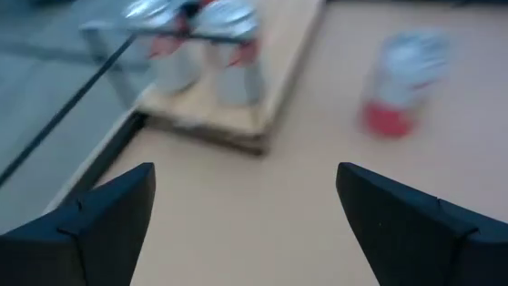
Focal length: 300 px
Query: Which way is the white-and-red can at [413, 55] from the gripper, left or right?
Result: right
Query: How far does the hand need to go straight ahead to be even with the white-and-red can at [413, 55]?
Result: approx. 20.0 centimeters
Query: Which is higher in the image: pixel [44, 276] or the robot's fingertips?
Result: the robot's fingertips
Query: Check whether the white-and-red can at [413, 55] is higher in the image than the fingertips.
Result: yes
